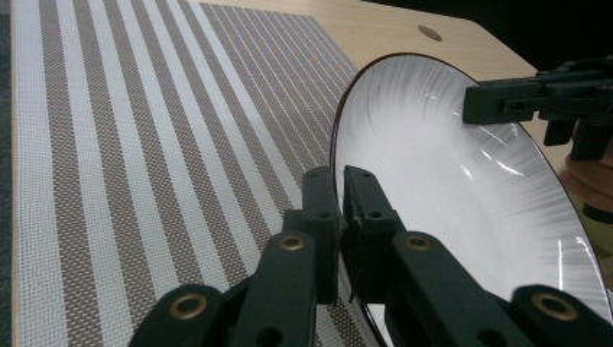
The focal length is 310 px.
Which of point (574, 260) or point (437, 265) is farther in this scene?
point (574, 260)

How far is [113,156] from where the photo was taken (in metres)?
0.189

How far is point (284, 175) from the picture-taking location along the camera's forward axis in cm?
22.5

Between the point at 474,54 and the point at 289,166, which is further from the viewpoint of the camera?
the point at 474,54

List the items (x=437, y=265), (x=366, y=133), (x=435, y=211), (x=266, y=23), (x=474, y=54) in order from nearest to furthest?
1. (x=437, y=265)
2. (x=366, y=133)
3. (x=435, y=211)
4. (x=266, y=23)
5. (x=474, y=54)

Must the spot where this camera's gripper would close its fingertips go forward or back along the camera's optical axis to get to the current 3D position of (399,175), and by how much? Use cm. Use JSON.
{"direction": "forward", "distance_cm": 6.2}

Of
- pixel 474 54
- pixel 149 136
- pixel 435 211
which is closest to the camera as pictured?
pixel 435 211

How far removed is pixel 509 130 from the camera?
8.01 inches

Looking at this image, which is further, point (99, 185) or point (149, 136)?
point (149, 136)

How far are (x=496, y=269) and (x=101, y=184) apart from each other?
232 millimetres

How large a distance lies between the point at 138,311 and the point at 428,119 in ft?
0.614

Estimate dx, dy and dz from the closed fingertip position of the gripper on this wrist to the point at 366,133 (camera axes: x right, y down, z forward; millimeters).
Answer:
(21, -28, 48)

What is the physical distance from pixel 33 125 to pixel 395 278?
221 millimetres

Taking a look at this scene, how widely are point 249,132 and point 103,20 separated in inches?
6.52

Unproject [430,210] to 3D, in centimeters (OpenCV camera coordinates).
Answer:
(7.1, 2.2, 18.1)

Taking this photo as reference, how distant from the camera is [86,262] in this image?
0.149 metres

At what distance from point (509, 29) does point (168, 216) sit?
1406 millimetres

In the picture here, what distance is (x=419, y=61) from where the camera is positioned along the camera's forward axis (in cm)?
17.7

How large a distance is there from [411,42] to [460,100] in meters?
0.333

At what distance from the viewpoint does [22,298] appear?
13.3 cm

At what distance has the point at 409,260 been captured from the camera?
0.213 feet

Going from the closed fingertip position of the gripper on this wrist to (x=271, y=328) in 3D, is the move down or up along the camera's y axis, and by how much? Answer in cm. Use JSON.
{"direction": "down", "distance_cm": 1.7}

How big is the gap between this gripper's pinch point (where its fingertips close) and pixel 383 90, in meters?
0.082

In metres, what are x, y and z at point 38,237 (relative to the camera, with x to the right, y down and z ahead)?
(-0.129, 0.031, 0.149)

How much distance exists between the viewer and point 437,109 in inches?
7.64

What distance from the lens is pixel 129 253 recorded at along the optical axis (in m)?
0.158

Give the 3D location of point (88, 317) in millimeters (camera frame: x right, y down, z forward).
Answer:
(-96, 63, 136)
